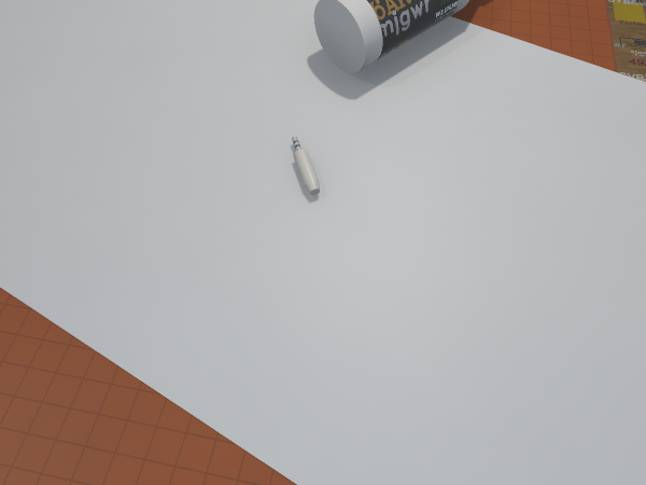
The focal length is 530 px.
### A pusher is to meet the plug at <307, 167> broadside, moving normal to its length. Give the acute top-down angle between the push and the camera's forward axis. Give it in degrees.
73°

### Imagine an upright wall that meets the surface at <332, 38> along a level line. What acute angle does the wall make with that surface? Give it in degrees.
0°

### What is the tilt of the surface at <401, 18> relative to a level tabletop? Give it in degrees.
66°

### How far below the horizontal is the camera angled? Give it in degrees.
59°

